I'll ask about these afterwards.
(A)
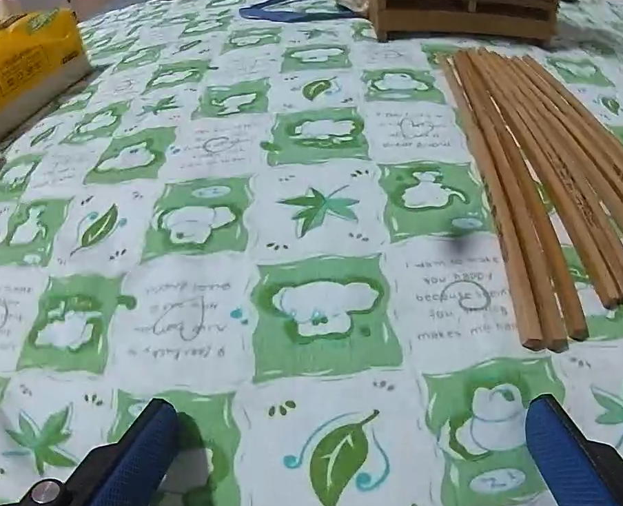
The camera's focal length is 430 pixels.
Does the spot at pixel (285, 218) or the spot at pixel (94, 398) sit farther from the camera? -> The spot at pixel (285, 218)
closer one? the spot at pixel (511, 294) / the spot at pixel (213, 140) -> The spot at pixel (511, 294)
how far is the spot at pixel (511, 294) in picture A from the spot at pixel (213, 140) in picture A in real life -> ~154 mm
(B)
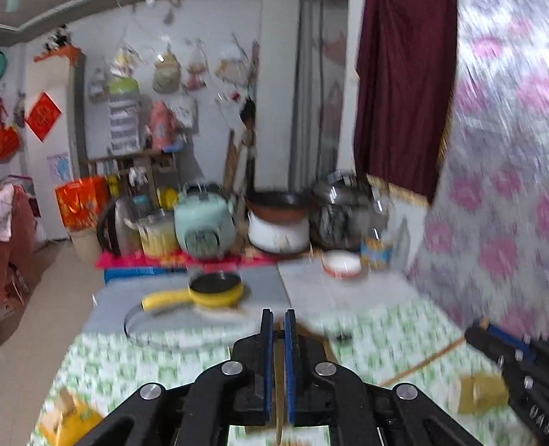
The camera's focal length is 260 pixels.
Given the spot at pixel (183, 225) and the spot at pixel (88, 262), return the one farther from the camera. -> The spot at pixel (88, 262)
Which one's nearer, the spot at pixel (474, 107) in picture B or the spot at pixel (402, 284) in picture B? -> The spot at pixel (474, 107) in picture B
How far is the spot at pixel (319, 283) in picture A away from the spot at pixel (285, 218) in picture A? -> ~35 mm
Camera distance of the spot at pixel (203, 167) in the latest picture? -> ~2366 mm
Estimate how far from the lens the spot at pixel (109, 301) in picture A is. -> ~144 mm
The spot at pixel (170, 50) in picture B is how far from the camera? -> ~1825 mm
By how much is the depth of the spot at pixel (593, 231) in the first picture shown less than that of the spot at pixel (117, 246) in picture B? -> 763 mm
